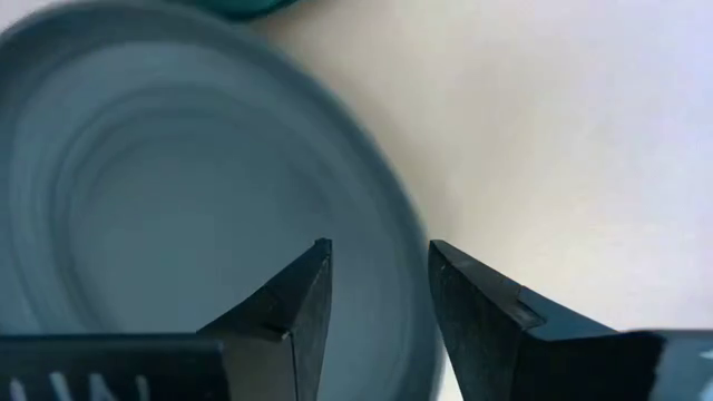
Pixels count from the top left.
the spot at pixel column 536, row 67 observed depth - 14.6 centimeters
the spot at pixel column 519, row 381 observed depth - 6.1 centimeters
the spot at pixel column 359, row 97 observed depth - 16.8 centimeters
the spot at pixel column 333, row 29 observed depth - 16.4 centimeters
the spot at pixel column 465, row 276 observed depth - 8.1 centimeters
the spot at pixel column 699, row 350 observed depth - 3.5 centimeters
